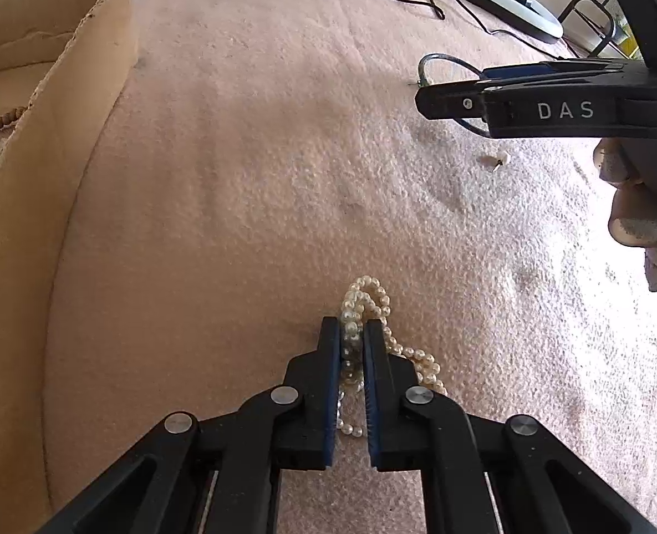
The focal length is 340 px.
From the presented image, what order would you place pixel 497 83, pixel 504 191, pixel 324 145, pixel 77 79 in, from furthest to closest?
1. pixel 504 191
2. pixel 324 145
3. pixel 497 83
4. pixel 77 79

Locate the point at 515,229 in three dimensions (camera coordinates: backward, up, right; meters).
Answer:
(-0.174, 0.020, 0.107)

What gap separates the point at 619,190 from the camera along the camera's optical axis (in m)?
0.123

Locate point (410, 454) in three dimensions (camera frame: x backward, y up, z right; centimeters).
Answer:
(-6.8, -4.3, 1.8)

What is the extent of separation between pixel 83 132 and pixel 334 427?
0.149 m

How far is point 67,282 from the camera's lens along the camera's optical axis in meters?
0.110

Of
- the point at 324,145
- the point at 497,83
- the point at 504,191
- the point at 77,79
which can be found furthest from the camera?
the point at 504,191

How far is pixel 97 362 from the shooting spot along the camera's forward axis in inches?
4.09

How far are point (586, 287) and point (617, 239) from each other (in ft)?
0.197

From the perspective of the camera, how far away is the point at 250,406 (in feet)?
0.253

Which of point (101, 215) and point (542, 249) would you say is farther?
point (542, 249)

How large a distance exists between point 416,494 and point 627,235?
0.509ft

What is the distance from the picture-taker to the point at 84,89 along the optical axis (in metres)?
0.100

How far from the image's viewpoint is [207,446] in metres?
0.069

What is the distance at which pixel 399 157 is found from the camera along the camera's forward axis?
0.561 ft

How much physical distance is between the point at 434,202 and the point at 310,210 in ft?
0.215

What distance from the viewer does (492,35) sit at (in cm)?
28.0

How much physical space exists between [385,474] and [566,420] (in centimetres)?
10.9

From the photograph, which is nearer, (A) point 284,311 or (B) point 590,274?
(A) point 284,311

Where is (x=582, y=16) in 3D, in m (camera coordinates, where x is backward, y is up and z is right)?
(-1.015, 1.266, 1.295)

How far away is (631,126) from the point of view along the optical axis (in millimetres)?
72

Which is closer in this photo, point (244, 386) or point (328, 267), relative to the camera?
point (244, 386)

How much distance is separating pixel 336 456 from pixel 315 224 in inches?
3.72
